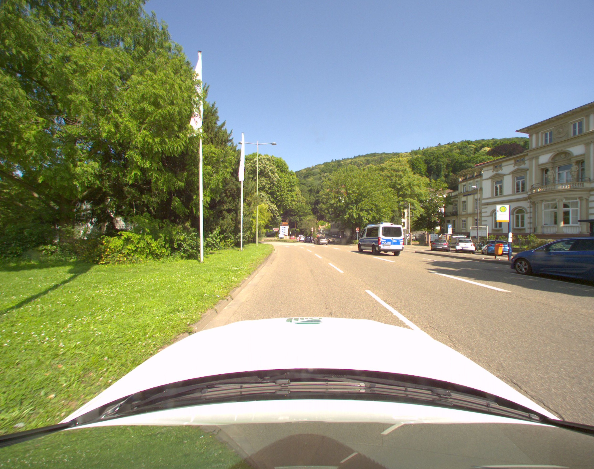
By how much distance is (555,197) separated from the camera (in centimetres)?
2313

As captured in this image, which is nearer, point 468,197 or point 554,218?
point 554,218

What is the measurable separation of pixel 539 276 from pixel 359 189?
111ft

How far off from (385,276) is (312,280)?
2.70m

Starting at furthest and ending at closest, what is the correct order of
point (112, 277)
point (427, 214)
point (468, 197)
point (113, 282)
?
point (427, 214) > point (468, 197) > point (112, 277) > point (113, 282)

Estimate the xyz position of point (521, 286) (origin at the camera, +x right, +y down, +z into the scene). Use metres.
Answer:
(6.34, 1.51, 6.41)

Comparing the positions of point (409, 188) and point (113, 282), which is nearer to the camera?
point (113, 282)

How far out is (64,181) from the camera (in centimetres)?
651

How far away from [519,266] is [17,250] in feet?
66.0

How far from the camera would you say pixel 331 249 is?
22.3m

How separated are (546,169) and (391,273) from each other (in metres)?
33.3

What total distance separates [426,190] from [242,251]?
51123mm

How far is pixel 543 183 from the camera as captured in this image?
26.0 metres

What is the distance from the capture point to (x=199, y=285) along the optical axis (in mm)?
5955

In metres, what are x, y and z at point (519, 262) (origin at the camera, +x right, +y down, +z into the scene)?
(8.94, 1.16, 9.09)

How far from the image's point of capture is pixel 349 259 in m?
13.3

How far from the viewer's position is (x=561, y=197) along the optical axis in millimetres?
22757

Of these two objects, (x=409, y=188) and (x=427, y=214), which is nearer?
(x=409, y=188)

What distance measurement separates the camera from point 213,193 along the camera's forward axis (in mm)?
13341

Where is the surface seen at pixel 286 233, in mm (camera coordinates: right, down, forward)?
(-3954, 76, 58250)

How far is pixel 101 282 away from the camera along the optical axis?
245 inches

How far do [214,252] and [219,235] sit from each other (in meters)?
3.63

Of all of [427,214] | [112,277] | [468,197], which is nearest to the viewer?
[112,277]
